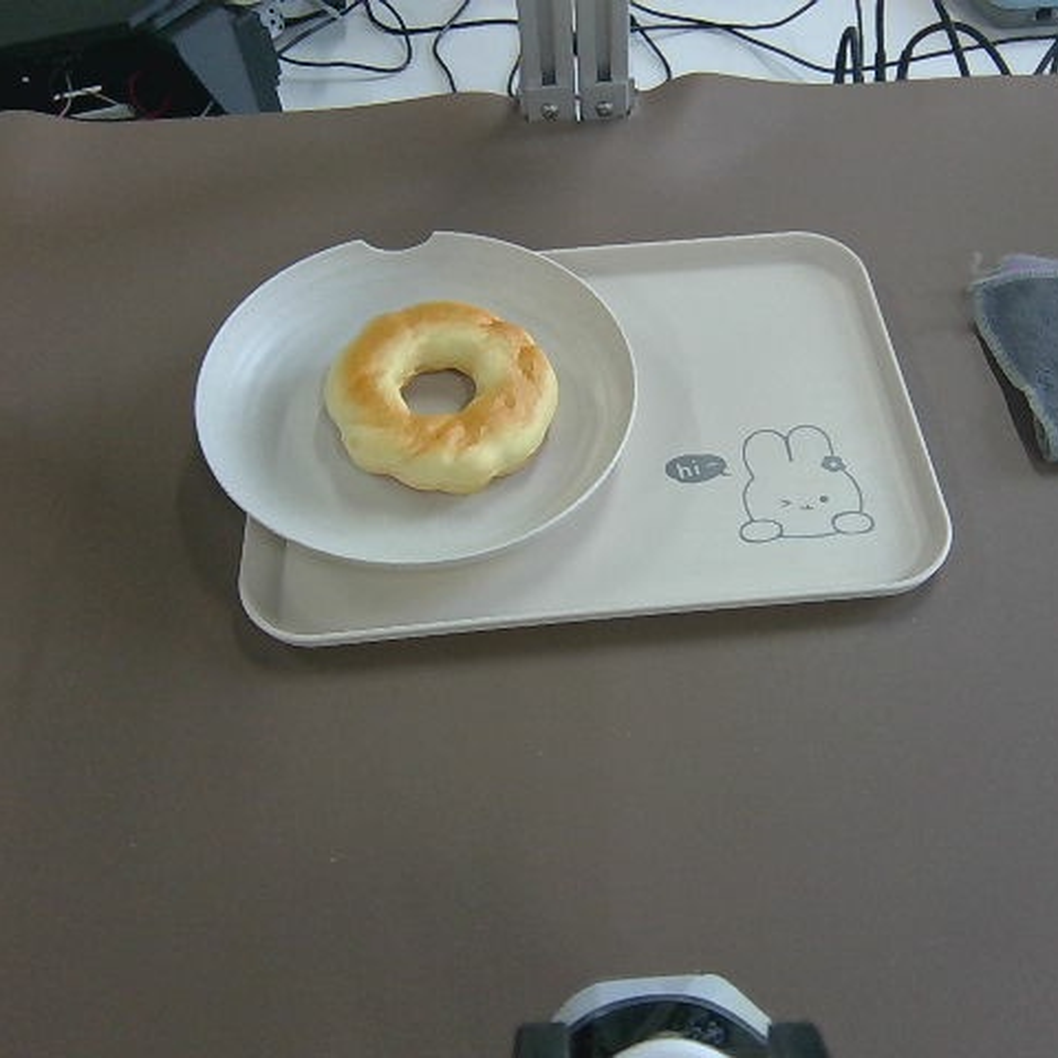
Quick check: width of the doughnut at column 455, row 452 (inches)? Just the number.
4.0

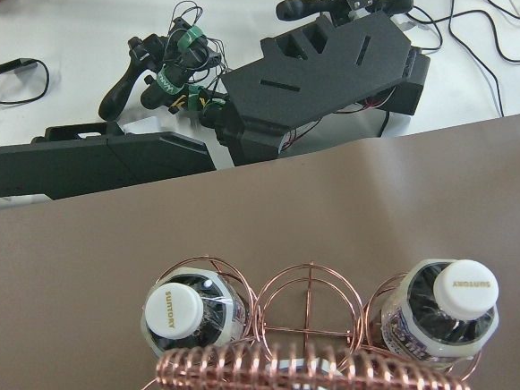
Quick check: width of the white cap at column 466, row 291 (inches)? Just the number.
1.3

